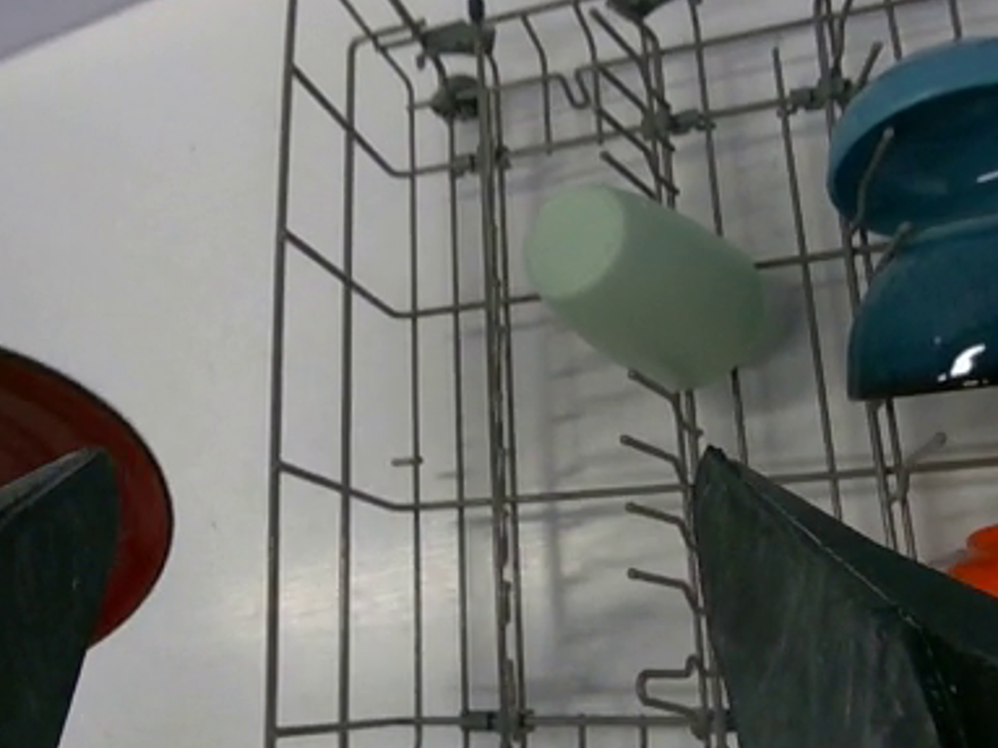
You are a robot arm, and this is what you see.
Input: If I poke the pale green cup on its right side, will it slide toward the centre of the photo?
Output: yes
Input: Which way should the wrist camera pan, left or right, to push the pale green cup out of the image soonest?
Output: left
